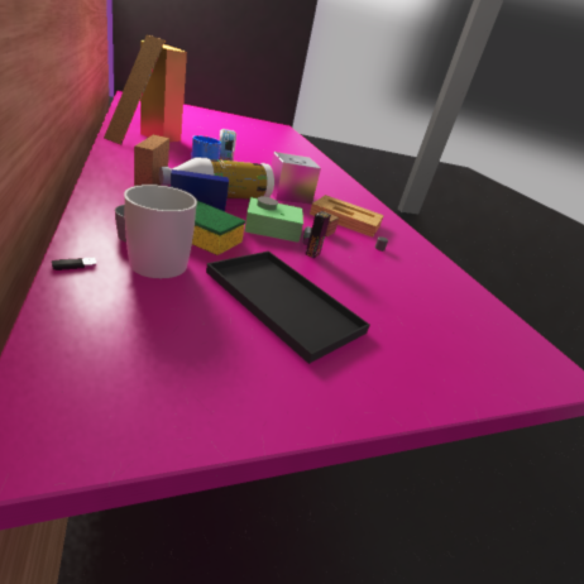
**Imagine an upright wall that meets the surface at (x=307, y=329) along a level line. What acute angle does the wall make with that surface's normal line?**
0°

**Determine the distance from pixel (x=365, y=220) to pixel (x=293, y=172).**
17.7cm

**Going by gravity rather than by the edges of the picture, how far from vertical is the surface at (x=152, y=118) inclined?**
0°

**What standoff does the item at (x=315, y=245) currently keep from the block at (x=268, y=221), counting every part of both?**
3.0cm

